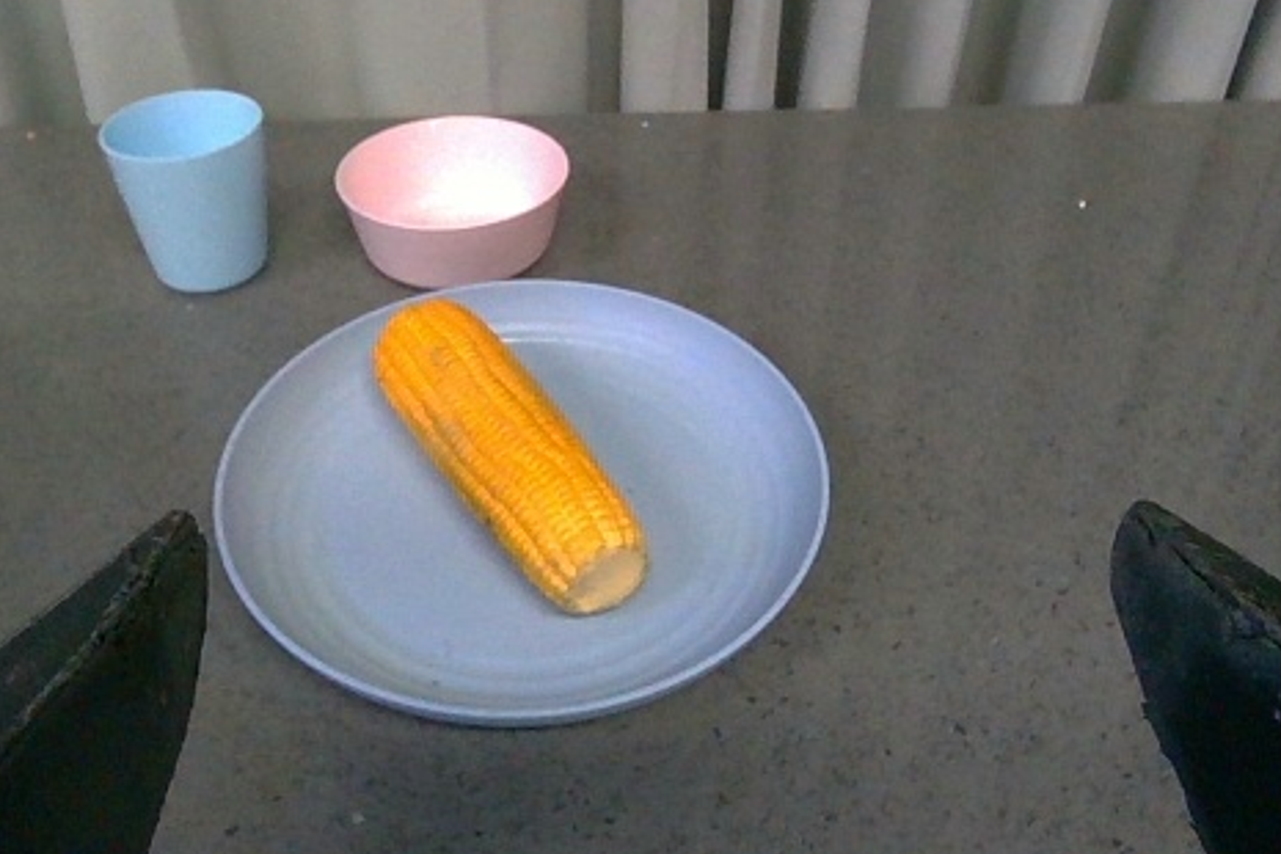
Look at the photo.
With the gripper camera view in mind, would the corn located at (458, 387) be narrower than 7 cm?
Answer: Yes.
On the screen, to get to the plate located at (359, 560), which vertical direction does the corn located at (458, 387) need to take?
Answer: down
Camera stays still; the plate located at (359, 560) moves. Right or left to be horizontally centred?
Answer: right
